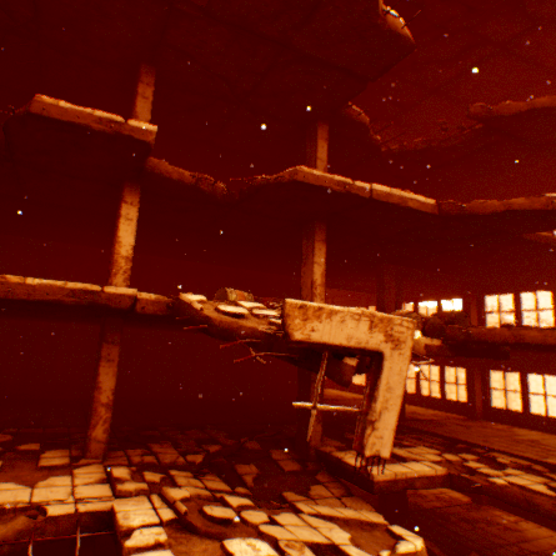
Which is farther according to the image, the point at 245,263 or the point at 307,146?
the point at 245,263

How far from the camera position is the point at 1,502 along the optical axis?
17.6 ft

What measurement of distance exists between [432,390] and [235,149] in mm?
60528

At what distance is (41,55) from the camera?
884 cm

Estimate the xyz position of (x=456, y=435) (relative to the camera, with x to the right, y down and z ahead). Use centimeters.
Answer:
(536, 474, 1291)

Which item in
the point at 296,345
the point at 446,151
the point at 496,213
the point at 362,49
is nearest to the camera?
the point at 296,345

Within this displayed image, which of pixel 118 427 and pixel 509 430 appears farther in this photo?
pixel 509 430

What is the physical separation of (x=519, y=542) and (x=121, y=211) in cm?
1490

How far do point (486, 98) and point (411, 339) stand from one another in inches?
540

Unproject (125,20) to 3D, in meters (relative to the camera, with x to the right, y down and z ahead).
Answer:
(-3.20, -5.40, 7.86)

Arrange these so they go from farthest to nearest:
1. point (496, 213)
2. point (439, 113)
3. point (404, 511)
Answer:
1. point (439, 113)
2. point (404, 511)
3. point (496, 213)

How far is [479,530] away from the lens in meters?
13.7

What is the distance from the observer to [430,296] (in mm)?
19905

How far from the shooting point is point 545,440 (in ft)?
43.5

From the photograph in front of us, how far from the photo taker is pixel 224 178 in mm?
15496

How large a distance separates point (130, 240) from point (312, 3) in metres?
5.99

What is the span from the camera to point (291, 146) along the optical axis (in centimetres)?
1293

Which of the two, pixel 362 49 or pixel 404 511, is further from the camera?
pixel 404 511

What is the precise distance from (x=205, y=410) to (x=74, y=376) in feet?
16.7

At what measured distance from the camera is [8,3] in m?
7.31

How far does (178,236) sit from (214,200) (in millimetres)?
4005

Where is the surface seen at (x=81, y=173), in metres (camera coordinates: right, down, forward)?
(-4.31, -2.31, 8.32)

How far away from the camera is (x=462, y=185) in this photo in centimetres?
1552
